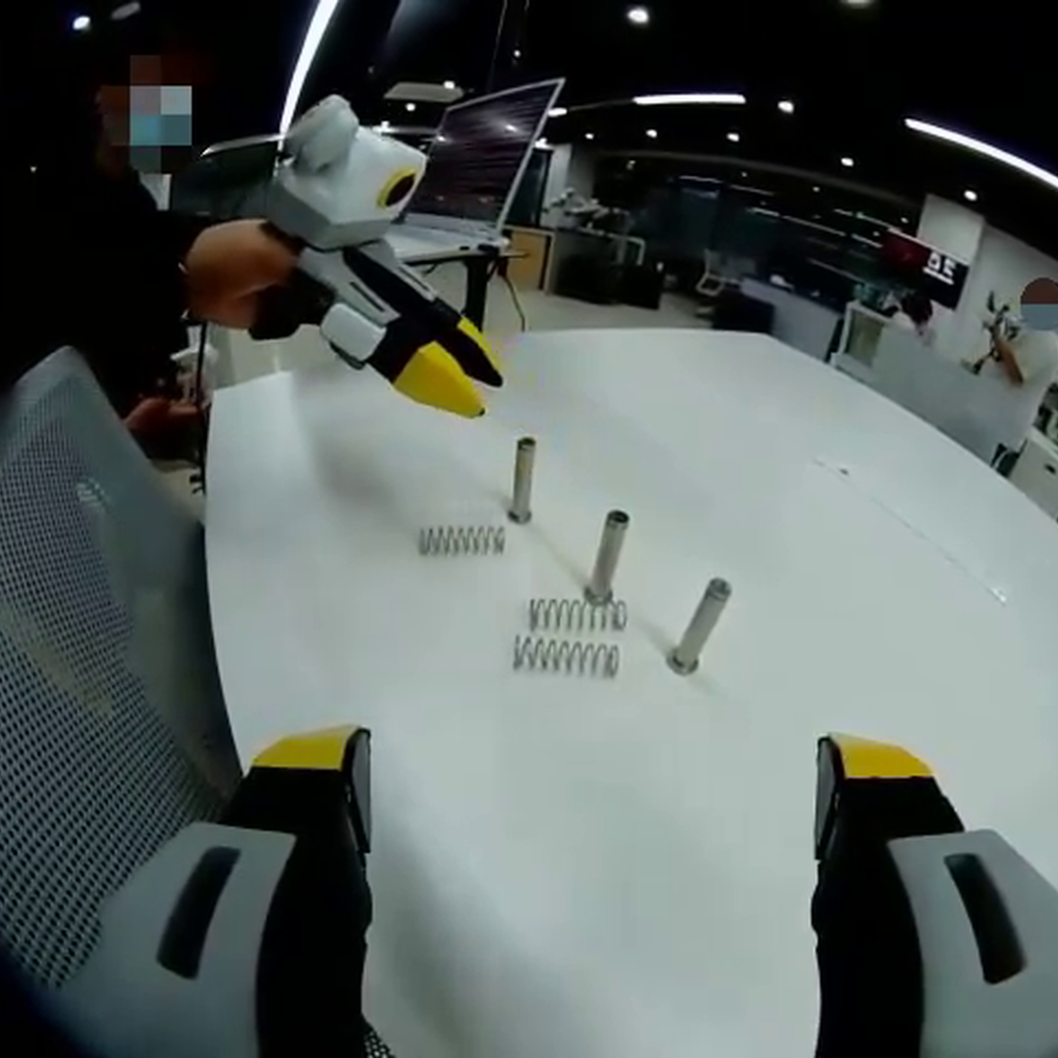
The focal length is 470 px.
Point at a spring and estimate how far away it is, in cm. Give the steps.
Location: (545, 655)
Endpoints: (513, 651), (619, 663)
Span in pixels = √((619 − 513)² + (663 − 651)²) = 107 px
Real span ≈ 5.4 cm
Distance = focal length × real span / span in pixels = 470 × 5.4 / 107 = 23.7 cm
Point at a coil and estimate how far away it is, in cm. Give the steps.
Location: (441, 538)
Endpoints: (419, 540), (503, 540)
Span in pixels = 503 − 419 = 84 px
Real span ≈ 5.4 cm
Distance = focal length × real span / span in pixels = 470 × 5.4 / 84 = 30.2 cm
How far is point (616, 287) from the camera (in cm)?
436.4
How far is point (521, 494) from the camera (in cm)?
30.0
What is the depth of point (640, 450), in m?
0.423
